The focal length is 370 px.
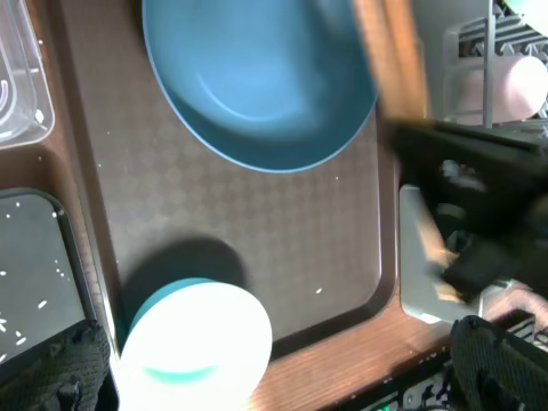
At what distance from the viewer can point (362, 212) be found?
1.321 ft

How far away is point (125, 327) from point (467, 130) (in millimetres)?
286

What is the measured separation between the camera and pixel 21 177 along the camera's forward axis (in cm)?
25.5

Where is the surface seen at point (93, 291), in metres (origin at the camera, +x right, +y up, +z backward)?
(-0.139, -0.066, -0.284)

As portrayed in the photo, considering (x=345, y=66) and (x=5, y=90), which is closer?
(x=5, y=90)

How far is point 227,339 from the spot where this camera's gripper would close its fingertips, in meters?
0.274

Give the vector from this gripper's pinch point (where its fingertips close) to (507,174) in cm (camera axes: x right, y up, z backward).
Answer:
(10.9, 4.8, -7.5)

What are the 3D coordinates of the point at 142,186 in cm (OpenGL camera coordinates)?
(-10.4, 1.5, -29.3)

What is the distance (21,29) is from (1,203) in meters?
0.115

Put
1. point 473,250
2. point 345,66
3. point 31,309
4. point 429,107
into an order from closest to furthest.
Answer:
point 473,250 → point 31,309 → point 345,66 → point 429,107

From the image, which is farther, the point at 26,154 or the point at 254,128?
the point at 254,128

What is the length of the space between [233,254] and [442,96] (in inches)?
9.91

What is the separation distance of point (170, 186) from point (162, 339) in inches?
5.22

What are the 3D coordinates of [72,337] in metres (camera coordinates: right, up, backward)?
(-0.046, -0.030, -0.085)

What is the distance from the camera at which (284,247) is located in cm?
36.4

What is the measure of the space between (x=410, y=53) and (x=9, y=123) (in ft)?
0.850

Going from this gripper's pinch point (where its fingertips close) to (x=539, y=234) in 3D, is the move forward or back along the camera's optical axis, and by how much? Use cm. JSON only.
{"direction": "forward", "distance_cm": 6.6}

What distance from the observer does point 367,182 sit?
1.309ft

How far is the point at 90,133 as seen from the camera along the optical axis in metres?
0.270

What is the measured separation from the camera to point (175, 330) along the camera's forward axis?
1.061 ft

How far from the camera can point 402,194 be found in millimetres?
417

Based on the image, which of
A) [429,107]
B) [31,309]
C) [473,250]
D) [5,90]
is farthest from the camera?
[429,107]

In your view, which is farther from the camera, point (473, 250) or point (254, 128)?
point (254, 128)

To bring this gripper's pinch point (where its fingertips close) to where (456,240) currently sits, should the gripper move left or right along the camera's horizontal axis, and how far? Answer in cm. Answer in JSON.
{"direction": "right", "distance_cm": 9.8}

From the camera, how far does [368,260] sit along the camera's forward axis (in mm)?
417

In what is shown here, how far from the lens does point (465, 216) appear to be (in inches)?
7.57

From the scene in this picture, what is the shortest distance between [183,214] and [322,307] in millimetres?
185
